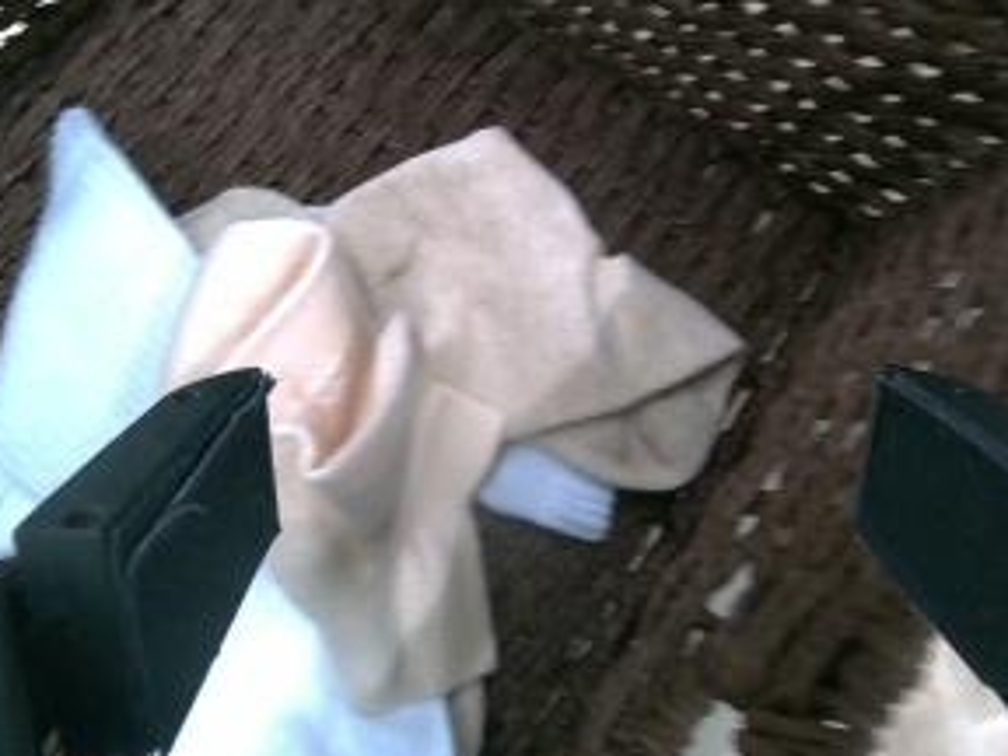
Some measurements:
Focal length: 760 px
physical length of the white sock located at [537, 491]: 0.034m
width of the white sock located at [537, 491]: 0.017m
